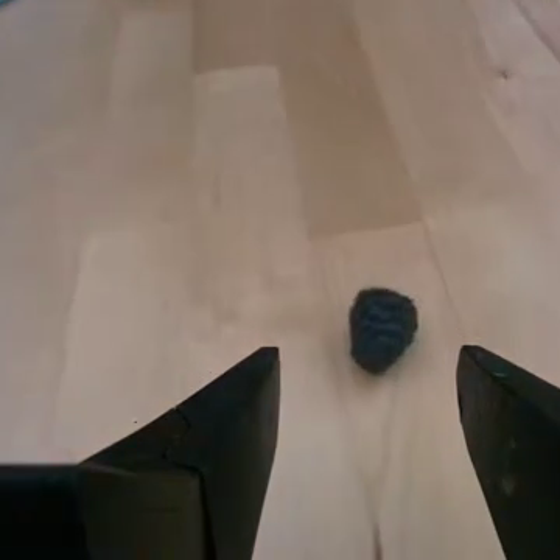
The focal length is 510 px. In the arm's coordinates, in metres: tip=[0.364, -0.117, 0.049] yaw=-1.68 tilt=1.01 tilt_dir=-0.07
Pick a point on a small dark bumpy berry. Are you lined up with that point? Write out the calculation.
Small dark bumpy berry: pixel (381, 313)
Spot straight below the gripper: (360, 455)
Error right in the picture ≈ 0.008 m
Error up in the picture ≈ 0.036 m
Picture right, in the arm's axes = (cos(yaw), sin(yaw)) = (cos(-1.68), sin(-1.68)) = (-0.109, -0.994)
Picture up, in the arm's axes = (-sin(yaw), cos(yaw)) = (0.994, -0.109)
Move = error right · picture right + error up · picture up = 0.008 · (-0.109, -0.994) + 0.036 · (0.994, -0.109) = (0.035, -0.012) m
Target = tip + move = (0.364, -0.117) + (0.035, -0.012) = (0.399, -0.129) m
Distance to move = √(0.035² + (-0.012)²) = 0.037 m
Lined up (within 0.02 m)? 0.037 ≥ 0.02, so no
